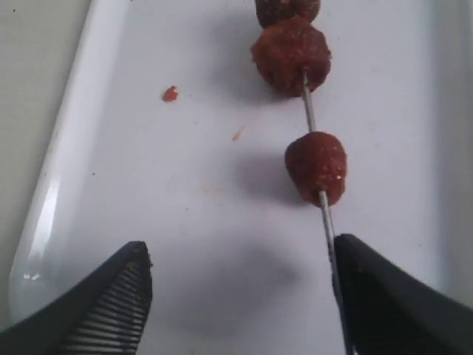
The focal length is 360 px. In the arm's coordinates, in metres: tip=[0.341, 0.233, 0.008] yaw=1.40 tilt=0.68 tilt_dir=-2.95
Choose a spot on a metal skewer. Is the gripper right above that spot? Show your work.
Metal skewer: at (306, 92)
Spot straight below the gripper: (256, 265)
Error right in the picture ~ 0.024 m
Error up in the picture ~ 0.067 m
Picture right, in the arm's axes = (cos(yaw), sin(yaw)) = (cos(1.40), sin(1.40)) = (0.170, 0.985)
Picture up, in the arm's axes = (-sin(yaw), cos(yaw)) = (-0.985, 0.170)
Move = error right * picture right + error up * picture up = 0.024 * (0.170, 0.985) + 0.067 * (-0.985, 0.170) = (-0.062, 0.035) m
New position = tip + move = (0.341, 0.233) + (-0.062, 0.035) = (0.279, 0.268) m
Length of the move = sqrt((-0.062)**2 + 0.035**2) = 0.071 m
Lined up (within 0.02 m)? 0.071 >= 0.02, so no
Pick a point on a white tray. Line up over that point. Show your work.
White tray: at (142, 168)
Spot straight below the gripper: (256, 265)
Error right in the picture ~ -0.056 m
Error up in the picture ~ 0.044 m
Picture right, in the arm's axes = (cos(yaw), sin(yaw)) = (cos(1.40), sin(1.40)) = (0.170, 0.985)
Picture up, in the arm's axes = (-sin(yaw), cos(yaw)) = (-0.985, 0.170)
Move = error right * picture right + error up * picture up = -0.056 * (0.170, 0.985) + 0.044 * (-0.985, 0.170) = (-0.053, -0.048) m
New position = tip + move = (0.341, 0.233) + (-0.053, -0.048) = (0.288, 0.185) m
Length of the move = sqrt((-0.053)**2 + (-0.048)**2) = 0.072 m
Already lined up (within 0.02 m)? 0.072 >= 0.02, so no
